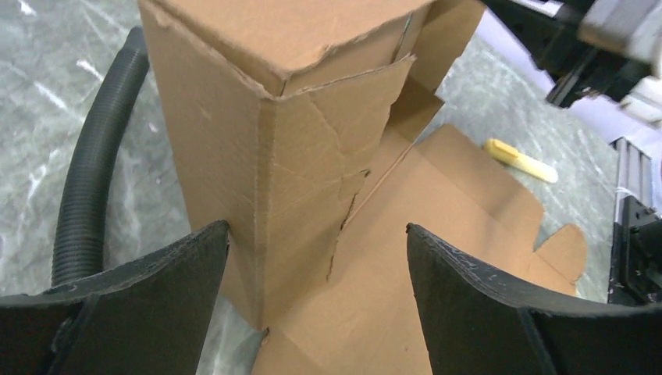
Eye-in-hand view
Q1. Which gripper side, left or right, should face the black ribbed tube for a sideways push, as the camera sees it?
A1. left

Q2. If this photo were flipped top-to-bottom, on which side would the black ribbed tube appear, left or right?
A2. left

